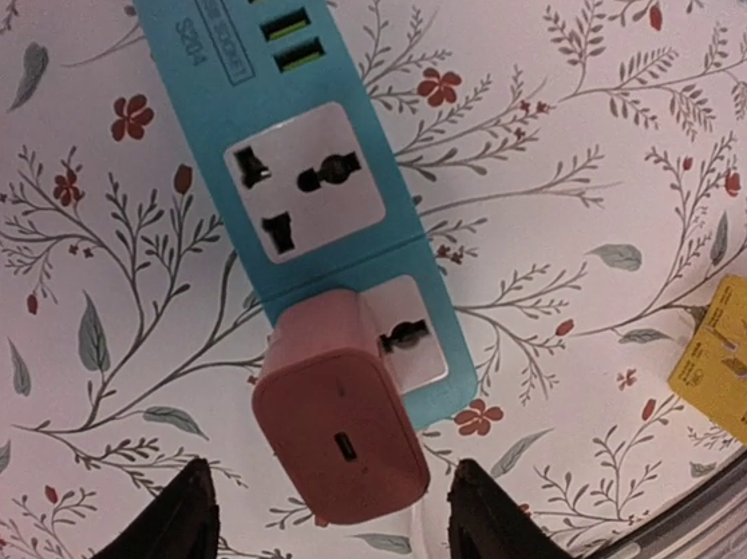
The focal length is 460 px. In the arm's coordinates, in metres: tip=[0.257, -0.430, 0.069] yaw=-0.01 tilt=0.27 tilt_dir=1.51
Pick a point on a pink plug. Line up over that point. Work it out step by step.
Pink plug: pixel (328, 409)
Where the gripper would land: (333, 485)
Gap right in the image: about -0.001 m
Gap up in the image: about 0.024 m
Image right, in the arm's axes = (cos(yaw), sin(yaw)) = (cos(-0.01), sin(-0.01)) = (1.000, -0.010)
Image up, in the arm's axes = (-sin(yaw), cos(yaw)) = (0.010, 1.000)
Move = gap right * image right + gap up * image up = -0.001 * (1.000, -0.010) + 0.024 * (0.010, 1.000) = (-0.001, 0.024) m
New position = tip + move = (0.257, -0.430) + (-0.001, 0.024) = (0.256, -0.406) m
Distance to move = sqrt((-0.001)^2 + 0.024^2) = 0.024 m
Lined up before moving (within 0.02 m)? 0.024 >= 0.02, so no
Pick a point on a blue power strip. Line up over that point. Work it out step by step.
Blue power strip: pixel (251, 55)
Where the gripper would land: (333, 485)
Gap right in the image: about -0.022 m
Gap up in the image: about 0.099 m
Image right, in the arm's axes = (cos(yaw), sin(yaw)) = (cos(-0.01), sin(-0.01)) = (1.000, -0.010)
Image up, in the arm's axes = (-sin(yaw), cos(yaw)) = (0.010, 1.000)
Move = gap right * image right + gap up * image up = -0.022 * (1.000, -0.010) + 0.099 * (0.010, 1.000) = (-0.021, 0.099) m
New position = tip + move = (0.257, -0.430) + (-0.021, 0.099) = (0.236, -0.331) m
Distance to move = sqrt((-0.021)^2 + 0.099^2) = 0.101 m
Lined up before moving (within 0.02 m)? 0.101 >= 0.02, so no
